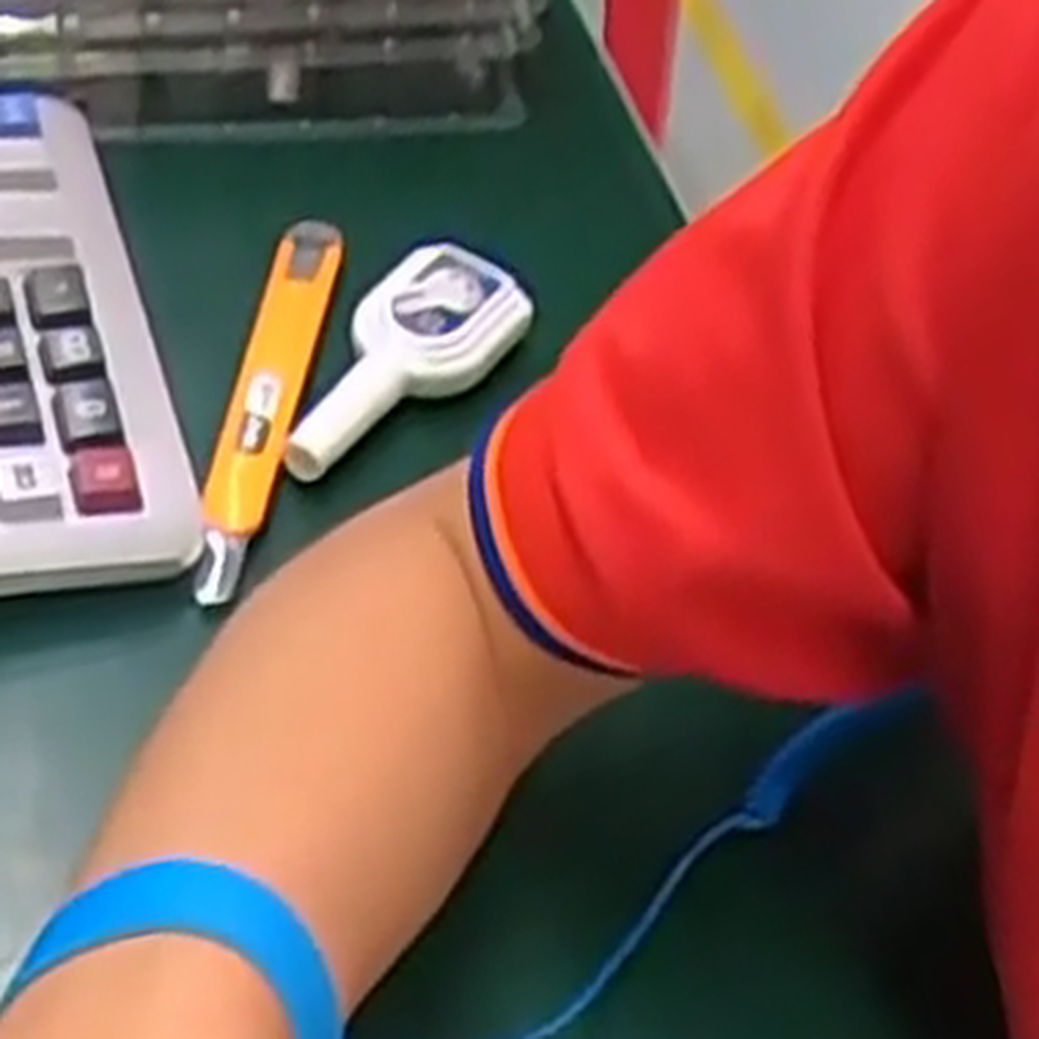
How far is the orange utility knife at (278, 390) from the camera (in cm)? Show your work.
Opposite edges: (320, 222), (203, 607)
True size across the view ~ 11.2 cm
Size in the image = sqrt((320 - 203)**2 + (607 - 222)**2) = 402 px
Focal length ~ 1930 px
Depth = focal length * true size / size in the image = 1930 * 11.2 / 402 = 53.8 cm
